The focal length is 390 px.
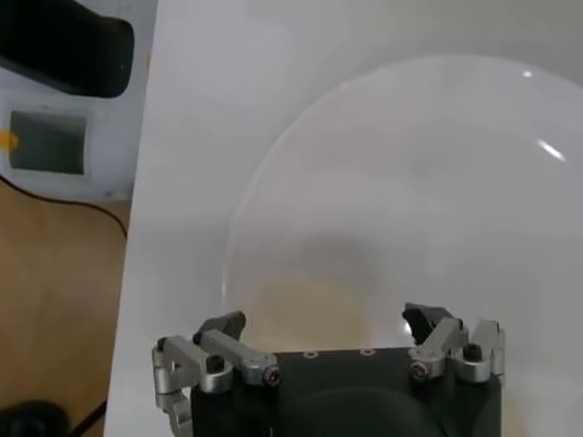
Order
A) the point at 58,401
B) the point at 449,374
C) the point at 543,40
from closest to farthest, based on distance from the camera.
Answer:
the point at 449,374 → the point at 543,40 → the point at 58,401

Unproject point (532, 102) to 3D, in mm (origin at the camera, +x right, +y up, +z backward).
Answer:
(168, 80, -266)

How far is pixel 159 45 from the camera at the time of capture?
0.300m

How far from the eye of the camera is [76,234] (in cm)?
101.3

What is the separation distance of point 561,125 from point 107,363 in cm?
105.9

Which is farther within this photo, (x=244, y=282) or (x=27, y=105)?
(x=27, y=105)

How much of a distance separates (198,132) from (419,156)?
6.38 inches

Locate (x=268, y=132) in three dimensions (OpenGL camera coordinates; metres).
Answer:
(-0.016, 0.064, -0.292)

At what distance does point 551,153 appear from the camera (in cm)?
27.0

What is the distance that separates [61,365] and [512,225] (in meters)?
1.090

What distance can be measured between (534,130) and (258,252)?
0.213m

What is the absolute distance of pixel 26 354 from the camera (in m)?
0.996

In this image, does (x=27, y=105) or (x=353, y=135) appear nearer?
(x=353, y=135)

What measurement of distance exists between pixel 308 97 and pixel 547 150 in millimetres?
176

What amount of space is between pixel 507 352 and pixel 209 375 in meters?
0.226

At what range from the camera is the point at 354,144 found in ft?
0.902

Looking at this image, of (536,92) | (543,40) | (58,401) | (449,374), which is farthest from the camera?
(58,401)

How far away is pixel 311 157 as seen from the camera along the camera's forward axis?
0.896ft

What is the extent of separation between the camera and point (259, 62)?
297 mm

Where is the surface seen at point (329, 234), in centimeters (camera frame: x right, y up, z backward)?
(2.7, -1.2, -27.8)

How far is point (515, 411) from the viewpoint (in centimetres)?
26.4

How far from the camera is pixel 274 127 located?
29.3 centimetres
